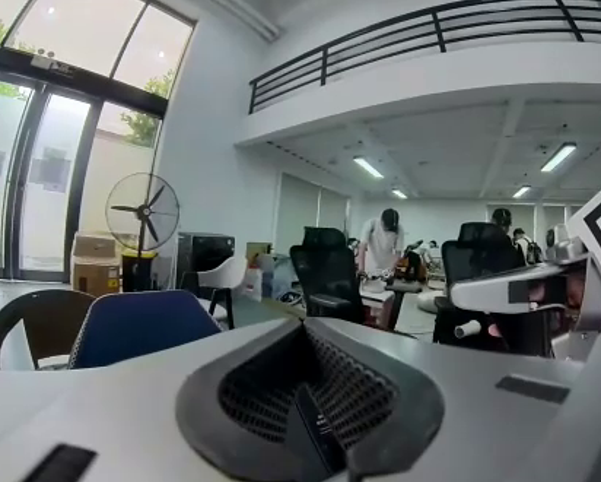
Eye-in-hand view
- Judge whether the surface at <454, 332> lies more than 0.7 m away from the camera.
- Yes.
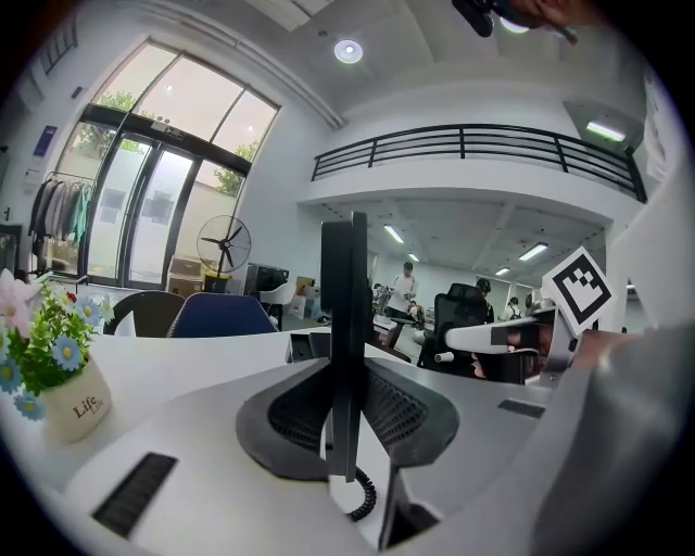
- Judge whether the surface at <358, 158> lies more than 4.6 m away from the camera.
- No.
